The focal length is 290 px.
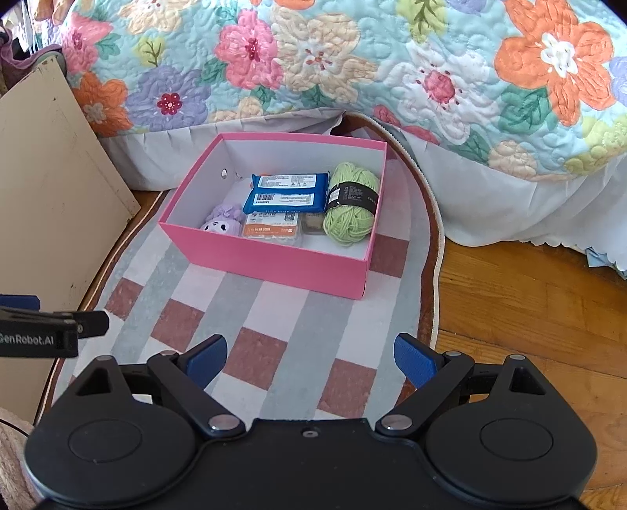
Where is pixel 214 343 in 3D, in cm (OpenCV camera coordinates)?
(-3.9, 2.8, 11.3)

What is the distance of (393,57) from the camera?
25.8 cm

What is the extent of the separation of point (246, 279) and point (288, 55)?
332 millimetres

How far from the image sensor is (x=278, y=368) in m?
0.36

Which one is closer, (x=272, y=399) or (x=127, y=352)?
(x=272, y=399)

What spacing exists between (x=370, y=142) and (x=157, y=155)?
407 millimetres

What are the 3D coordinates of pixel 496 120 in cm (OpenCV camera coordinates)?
(20.6, -16.9, 24.2)

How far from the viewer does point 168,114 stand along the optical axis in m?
0.44

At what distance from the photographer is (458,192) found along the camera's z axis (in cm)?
36.2

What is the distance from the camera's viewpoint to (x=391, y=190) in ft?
1.45

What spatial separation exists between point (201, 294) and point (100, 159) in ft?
1.07

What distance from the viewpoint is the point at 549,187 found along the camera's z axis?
0.893ft

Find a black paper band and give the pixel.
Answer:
(351, 200)

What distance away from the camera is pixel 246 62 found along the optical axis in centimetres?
38.7

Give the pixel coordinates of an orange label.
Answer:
(270,232)

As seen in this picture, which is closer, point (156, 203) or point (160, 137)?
point (160, 137)

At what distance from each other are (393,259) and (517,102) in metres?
0.28

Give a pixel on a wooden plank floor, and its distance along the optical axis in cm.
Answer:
(529,306), 36.6 cm

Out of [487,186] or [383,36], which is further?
[487,186]

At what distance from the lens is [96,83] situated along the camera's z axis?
33.8 cm

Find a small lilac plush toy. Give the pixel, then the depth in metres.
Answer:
(223, 222), 0.436 metres
